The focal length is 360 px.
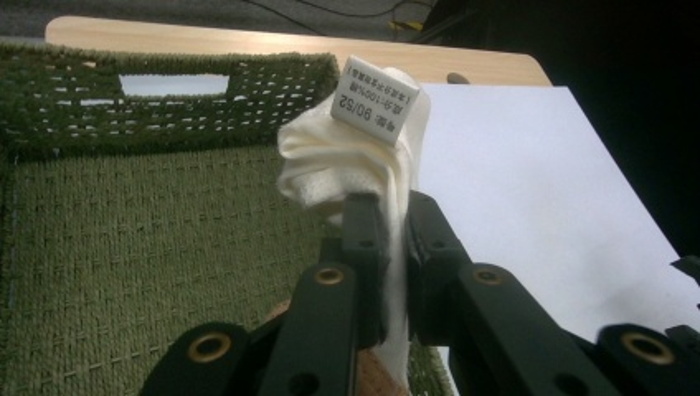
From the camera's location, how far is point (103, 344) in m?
0.26

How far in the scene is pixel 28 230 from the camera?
274 millimetres

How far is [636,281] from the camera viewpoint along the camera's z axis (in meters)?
0.51

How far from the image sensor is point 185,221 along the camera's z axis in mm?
317

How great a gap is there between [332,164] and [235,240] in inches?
9.46

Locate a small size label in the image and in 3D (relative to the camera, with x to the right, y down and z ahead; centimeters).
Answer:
(373, 101), at (0.7, -2.7, 10.1)

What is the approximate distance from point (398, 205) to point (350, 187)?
1.7 cm

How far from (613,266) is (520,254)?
170 millimetres

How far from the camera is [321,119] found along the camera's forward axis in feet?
0.37

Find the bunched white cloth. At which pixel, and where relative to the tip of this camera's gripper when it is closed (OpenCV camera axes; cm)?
[364,155], offset (-0.6, -2.0, -0.9)

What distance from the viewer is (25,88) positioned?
0.25 metres

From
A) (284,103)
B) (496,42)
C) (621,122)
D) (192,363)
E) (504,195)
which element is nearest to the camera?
(192,363)

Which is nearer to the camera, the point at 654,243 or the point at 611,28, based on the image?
the point at 654,243

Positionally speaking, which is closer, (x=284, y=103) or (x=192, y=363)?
(x=192, y=363)

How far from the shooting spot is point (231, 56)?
0.28 metres

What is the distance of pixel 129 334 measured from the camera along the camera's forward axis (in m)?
0.27

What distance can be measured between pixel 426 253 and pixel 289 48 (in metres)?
0.48

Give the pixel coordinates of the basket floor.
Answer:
(141, 248)

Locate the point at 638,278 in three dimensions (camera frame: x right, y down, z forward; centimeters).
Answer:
(41.8, 11.6, 51.6)

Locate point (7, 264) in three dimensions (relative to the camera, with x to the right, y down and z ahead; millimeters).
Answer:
(-250, 49, 260)
